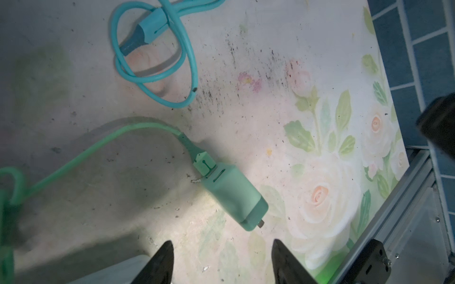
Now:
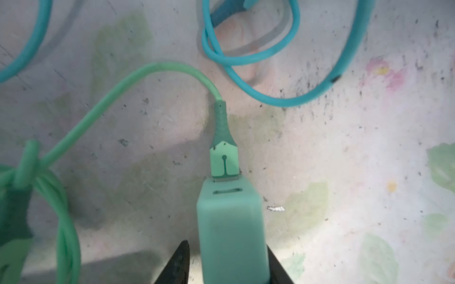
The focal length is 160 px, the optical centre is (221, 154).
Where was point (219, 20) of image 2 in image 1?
[127, 52]
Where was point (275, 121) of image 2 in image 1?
[185, 119]
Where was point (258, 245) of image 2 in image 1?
moved
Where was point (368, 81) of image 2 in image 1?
[241, 87]
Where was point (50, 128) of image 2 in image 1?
out of view
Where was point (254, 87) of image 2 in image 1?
[162, 97]
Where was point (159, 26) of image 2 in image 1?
[77, 55]
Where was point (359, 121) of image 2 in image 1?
[241, 112]
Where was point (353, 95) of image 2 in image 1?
[234, 96]
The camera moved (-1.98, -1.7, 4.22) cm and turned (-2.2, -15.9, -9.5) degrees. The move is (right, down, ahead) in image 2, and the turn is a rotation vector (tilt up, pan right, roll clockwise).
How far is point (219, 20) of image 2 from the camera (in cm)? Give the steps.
In image 1: (127, 52)
Lens distortion: small, but non-square pixels can throw off triangulation
Depth by eye ≈ 8.3 cm
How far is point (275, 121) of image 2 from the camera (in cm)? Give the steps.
In image 1: (185, 119)
Lens distortion: small
With the camera's turn undone = (185, 119) rotated by (2.2, 15.9, 9.5) degrees = (236, 111)
Parallax in x = 236 - 275 = -39 px
Pixels from centre = 236 - 221 = 15 px
Depth = (focal length × move right - pixels from centre × move ahead) / parallax = (160 × (-1.98) - 15 × 4.22) / (-39) = (-316.8 - 63.3) / (-39) = -380.1 / (-39) = 9.7 cm
